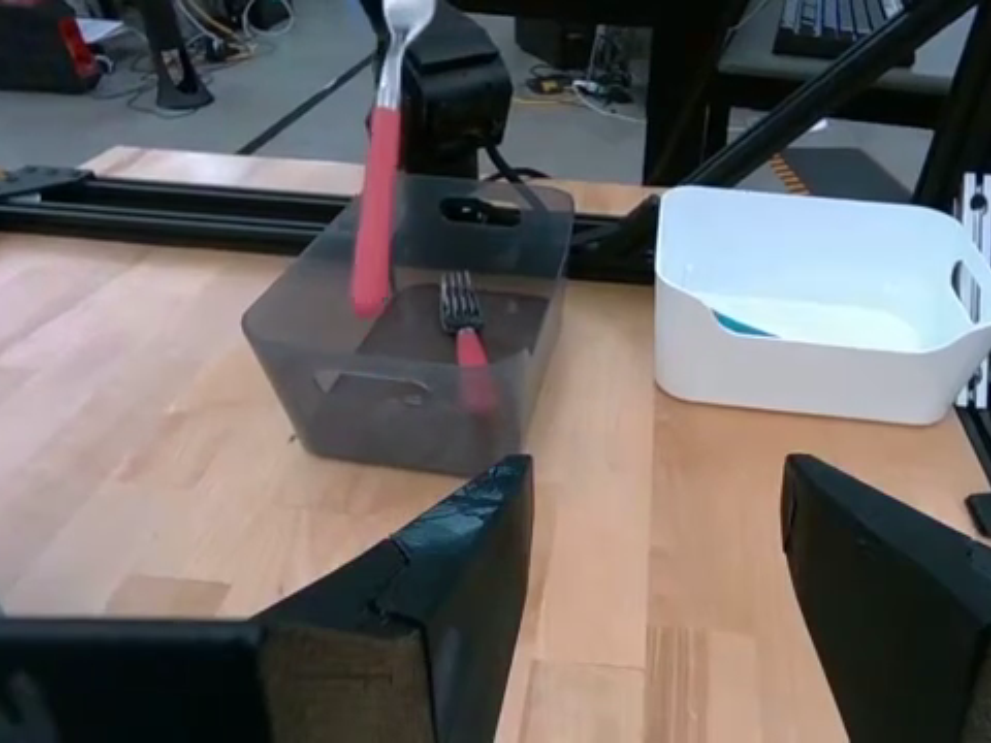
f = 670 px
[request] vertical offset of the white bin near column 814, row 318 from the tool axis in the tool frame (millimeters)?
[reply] down: 67
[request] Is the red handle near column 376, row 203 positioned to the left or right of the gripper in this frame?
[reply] left
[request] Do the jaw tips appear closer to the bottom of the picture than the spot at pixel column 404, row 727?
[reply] no
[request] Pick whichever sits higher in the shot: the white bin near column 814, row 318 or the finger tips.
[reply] the white bin near column 814, row 318
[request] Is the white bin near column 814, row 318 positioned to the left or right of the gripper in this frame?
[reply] right
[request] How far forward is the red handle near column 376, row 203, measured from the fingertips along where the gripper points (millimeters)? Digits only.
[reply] 245
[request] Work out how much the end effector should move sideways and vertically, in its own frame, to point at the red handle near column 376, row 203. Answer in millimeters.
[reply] left: 118; up: 24
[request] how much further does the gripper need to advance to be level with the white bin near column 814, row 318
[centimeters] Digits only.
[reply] 36.5
